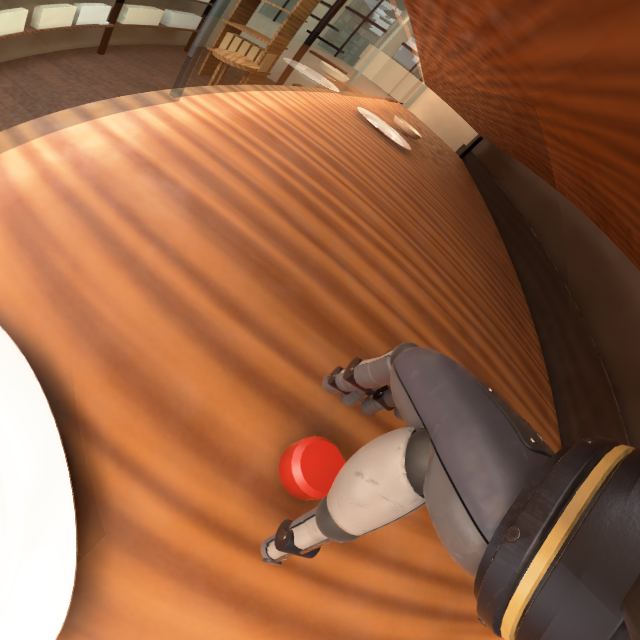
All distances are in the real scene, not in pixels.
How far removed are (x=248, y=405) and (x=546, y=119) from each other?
2.516ft

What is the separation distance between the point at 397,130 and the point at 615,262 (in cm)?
112.4

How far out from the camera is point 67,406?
0.449 feet

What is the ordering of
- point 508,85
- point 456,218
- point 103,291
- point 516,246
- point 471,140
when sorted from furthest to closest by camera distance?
point 471,140
point 516,246
point 456,218
point 508,85
point 103,291

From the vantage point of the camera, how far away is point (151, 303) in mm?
204

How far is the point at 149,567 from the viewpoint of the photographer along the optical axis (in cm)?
11.7

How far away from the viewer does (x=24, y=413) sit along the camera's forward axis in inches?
4.18

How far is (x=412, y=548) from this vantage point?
214 millimetres

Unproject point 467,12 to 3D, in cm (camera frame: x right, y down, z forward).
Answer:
(23.4, -48.9, 29.3)

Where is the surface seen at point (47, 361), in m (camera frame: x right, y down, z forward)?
(-0.163, 0.025, 0.140)

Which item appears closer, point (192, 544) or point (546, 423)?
point (192, 544)

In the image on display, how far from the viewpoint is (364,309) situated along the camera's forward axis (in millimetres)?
347

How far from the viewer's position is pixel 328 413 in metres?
0.246

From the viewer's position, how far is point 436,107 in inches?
142.01

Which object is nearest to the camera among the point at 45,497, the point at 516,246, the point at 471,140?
the point at 45,497

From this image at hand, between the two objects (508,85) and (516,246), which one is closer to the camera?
(508,85)

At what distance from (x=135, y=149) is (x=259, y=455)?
32.7cm

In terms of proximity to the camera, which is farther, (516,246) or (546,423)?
(516,246)

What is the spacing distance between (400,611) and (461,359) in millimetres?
340

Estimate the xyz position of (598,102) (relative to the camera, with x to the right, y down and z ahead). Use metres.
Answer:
(0.341, -0.266, 0.213)

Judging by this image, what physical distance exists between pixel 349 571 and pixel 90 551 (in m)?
0.170

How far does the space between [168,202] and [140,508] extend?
25.3cm

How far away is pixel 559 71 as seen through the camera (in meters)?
0.239
